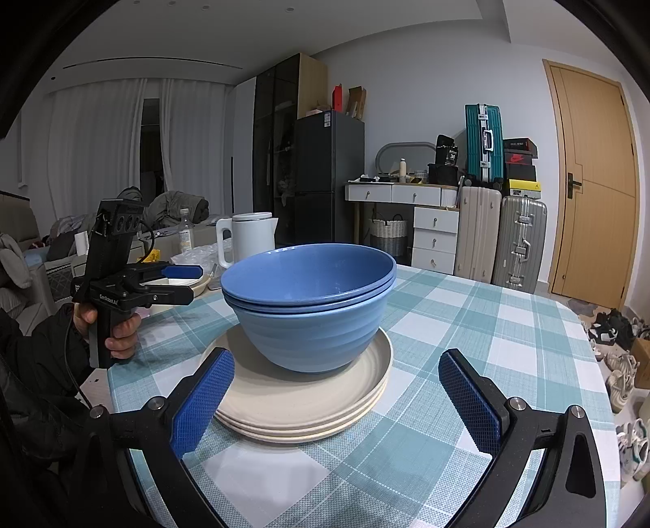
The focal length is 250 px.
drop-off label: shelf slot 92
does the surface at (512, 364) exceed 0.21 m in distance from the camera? Yes.
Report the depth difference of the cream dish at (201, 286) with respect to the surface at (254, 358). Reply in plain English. Looks like 0.436 m.
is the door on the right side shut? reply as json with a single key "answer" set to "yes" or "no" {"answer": "yes"}
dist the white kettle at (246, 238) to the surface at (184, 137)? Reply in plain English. Straight line: 3.381 m.
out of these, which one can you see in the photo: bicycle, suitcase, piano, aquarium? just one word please suitcase
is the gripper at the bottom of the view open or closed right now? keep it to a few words it's open
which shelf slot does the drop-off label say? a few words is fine shelf slot 92
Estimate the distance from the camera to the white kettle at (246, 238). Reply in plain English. It's roughly 0.788 m from the lens.
